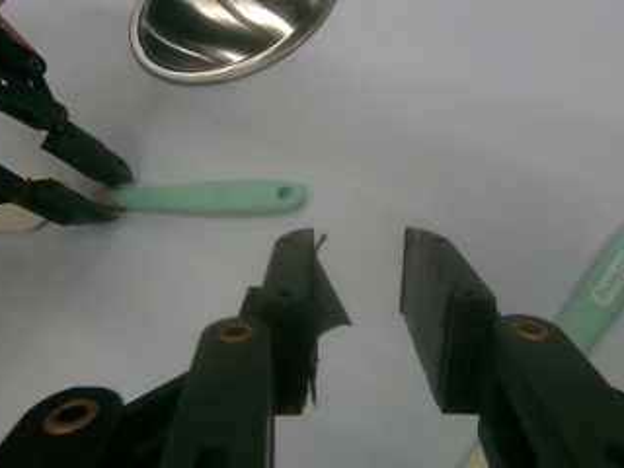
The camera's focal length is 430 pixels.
How much distance lies between pixel (x=305, y=149) and pixel (x=96, y=236), point to point? In cm, please. Format: JSON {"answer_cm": 12.7}
What's the range from the camera to pixel (x=396, y=314)? In cm, please. Format: JSON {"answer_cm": 18.0}
How far is pixel (x=305, y=149) from me, looking through this camera? In cm, please. Format: JSON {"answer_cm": 22.4}
